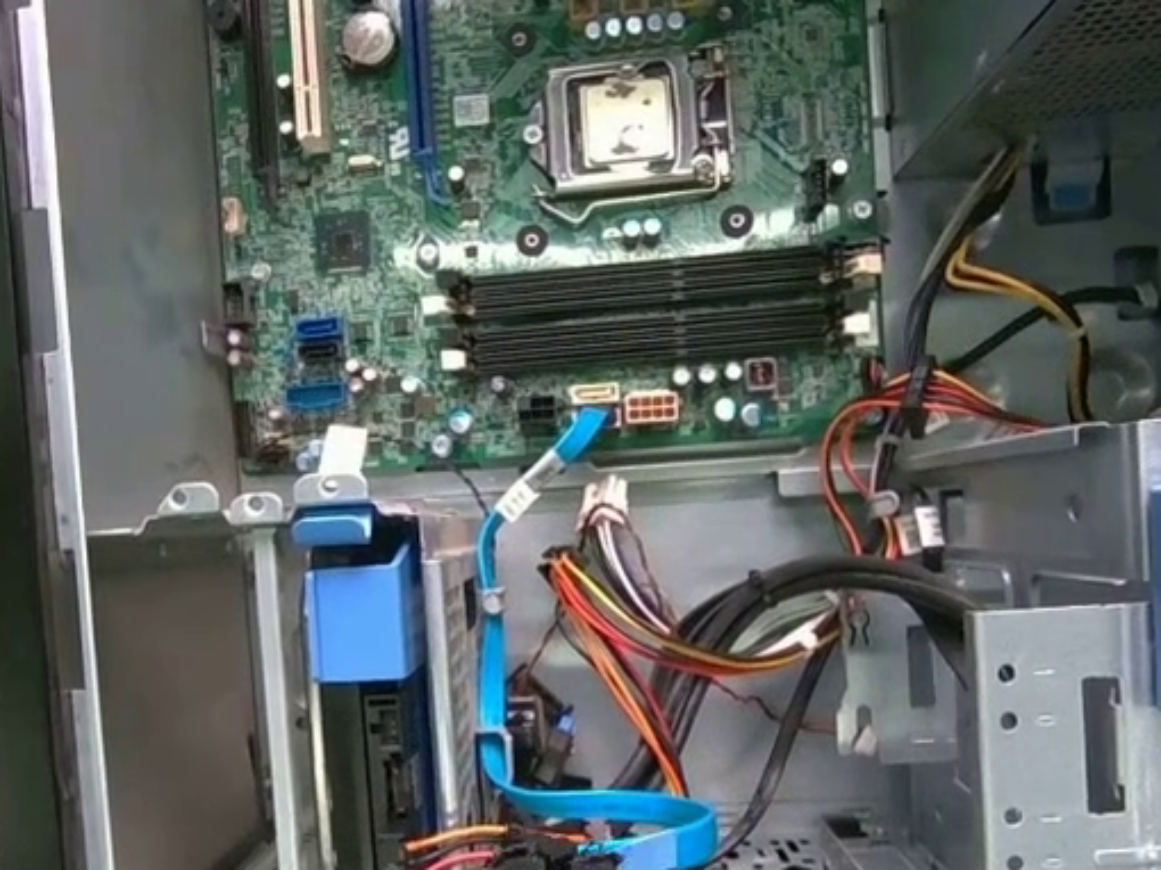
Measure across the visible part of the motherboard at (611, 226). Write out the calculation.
Physical size: about 24.9 cm
Opposite edges: (224, 235), (877, 221)
Size in pixels = sqrt((877 - 224)^2 + (235 - 221)^2) = 653 px
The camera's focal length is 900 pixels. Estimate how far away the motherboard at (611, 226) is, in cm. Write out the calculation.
Distance from the camera = focal length * physical size / size in pixels = 900 * 24.9 / 653 = 34.3 cm
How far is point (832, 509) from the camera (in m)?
0.325
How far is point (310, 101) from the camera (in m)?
0.341
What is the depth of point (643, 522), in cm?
35.2
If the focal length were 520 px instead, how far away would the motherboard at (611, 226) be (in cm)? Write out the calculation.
Distance from the camera = focal length * physical size / size in pixels = 520 * 24.9 / 653 = 19.8 cm
